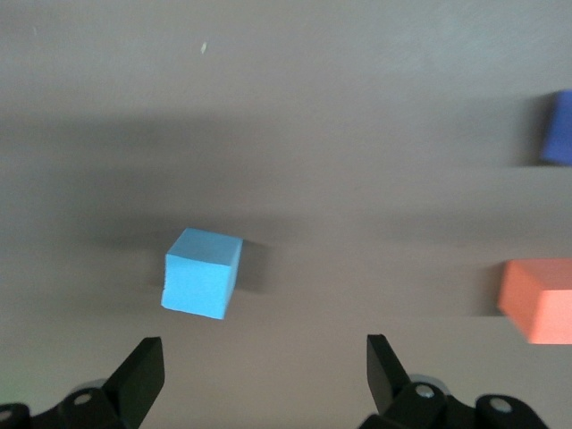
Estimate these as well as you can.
Scanning the picture left to right like English text, which would you reach first, the blue block at (x=201, y=261) or the orange block at (x=534, y=298)? Format: JSON
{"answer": "the blue block"}
Hit the orange block at (x=534, y=298) from its right side, as seen in the image: would it move toward the picture's middle? Format: JSON
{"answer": "yes"}
